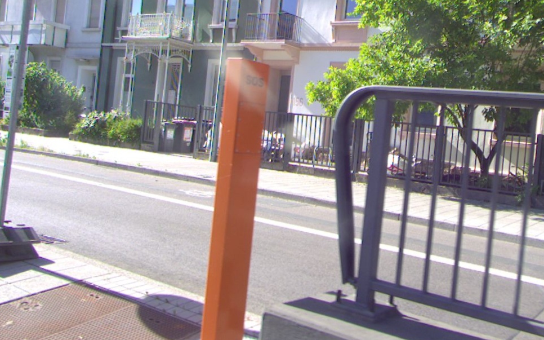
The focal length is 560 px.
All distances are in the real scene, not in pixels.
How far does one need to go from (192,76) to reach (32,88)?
6.59 meters

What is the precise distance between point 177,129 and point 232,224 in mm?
11850

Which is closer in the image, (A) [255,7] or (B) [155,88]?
(A) [255,7]

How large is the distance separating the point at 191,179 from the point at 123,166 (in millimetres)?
2114

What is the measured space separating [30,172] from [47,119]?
12897 mm

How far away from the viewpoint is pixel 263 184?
2.84 meters

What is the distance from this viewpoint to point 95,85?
94.8 ft

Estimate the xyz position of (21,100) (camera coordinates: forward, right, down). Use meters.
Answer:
(25.03, -10.23, -2.84)

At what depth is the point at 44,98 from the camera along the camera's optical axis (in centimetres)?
2470

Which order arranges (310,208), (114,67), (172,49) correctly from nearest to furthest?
(310,208) → (172,49) → (114,67)

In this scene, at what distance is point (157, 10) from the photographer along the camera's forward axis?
2598cm

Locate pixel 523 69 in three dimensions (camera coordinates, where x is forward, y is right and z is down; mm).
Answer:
(13359, 6418, -2465)

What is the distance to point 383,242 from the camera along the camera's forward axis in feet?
23.8

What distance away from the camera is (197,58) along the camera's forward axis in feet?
79.5

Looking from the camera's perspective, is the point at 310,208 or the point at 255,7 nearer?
the point at 310,208

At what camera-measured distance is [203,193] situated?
10.8 meters

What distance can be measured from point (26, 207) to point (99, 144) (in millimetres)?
12655

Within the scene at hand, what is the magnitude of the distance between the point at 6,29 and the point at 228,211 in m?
28.2

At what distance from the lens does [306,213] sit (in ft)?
30.2

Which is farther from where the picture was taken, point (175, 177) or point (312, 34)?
point (312, 34)

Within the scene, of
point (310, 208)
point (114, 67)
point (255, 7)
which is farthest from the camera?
point (114, 67)

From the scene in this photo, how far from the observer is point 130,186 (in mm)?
10840

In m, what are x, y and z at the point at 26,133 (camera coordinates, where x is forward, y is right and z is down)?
(23.38, -9.34, -1.41)
